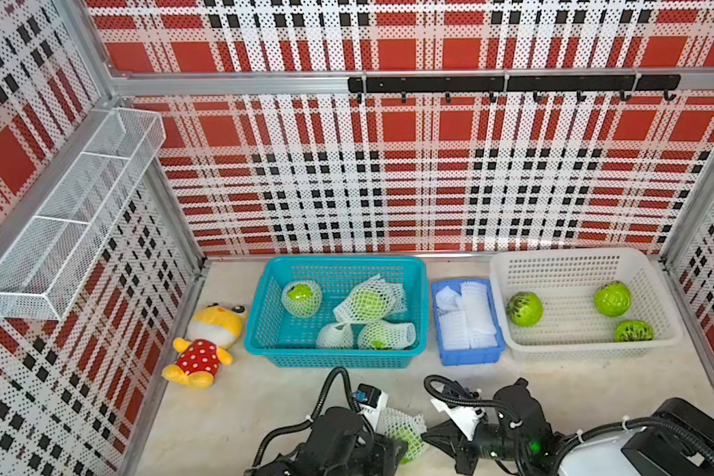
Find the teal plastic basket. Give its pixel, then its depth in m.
(344, 311), 1.000 m
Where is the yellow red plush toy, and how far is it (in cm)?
(217, 326), 101.4 cm
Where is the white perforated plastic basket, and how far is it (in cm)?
(581, 326), 109.8 cm
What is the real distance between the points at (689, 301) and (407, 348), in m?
0.716
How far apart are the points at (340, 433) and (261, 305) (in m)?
0.462
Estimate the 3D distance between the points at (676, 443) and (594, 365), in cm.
50.3
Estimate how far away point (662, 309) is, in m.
1.008
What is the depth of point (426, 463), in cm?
90.0
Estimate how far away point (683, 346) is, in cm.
107.3
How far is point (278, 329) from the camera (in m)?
1.077
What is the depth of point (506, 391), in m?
0.755
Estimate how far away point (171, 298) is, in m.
1.176
